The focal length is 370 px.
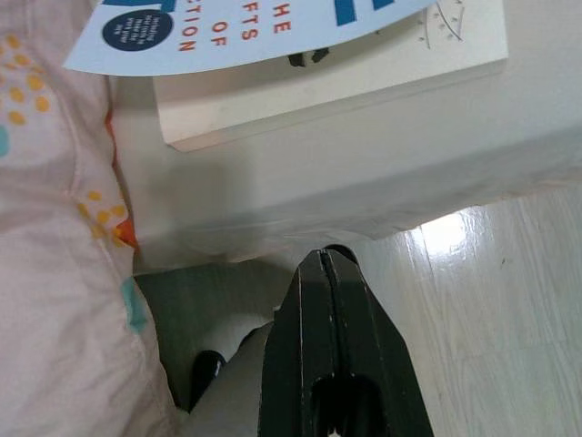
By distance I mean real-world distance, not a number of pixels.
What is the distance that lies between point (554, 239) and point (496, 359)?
0.230 m

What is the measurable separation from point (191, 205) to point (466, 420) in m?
0.648

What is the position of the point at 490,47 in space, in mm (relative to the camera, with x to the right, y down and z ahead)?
(103, -85, 191)

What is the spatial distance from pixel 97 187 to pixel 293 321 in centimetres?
20.6

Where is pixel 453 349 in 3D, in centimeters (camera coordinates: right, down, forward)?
(28.7, 24.0, 65.0)

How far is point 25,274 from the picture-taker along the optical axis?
188 mm

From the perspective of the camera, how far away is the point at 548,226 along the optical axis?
64.2cm

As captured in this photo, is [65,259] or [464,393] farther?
[464,393]

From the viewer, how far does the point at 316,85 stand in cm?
20.1

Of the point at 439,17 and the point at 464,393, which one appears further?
the point at 464,393

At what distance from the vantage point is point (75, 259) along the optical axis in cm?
21.3

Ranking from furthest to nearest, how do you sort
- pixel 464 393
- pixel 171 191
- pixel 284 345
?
pixel 464 393 → pixel 171 191 → pixel 284 345

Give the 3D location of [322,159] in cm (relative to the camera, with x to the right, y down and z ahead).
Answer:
(1.9, -3.2, 22.5)

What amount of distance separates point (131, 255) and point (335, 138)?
16.3cm

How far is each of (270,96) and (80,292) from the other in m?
0.154

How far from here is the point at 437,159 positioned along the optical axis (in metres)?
0.219

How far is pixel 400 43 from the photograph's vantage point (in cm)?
19.4

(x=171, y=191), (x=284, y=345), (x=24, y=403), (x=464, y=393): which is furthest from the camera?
(x=464, y=393)

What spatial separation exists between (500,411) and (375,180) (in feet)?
2.059

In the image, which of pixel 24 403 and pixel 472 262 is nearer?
pixel 24 403

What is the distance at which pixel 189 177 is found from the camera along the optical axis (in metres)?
0.240

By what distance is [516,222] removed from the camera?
649 mm

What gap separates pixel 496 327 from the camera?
25.57 inches
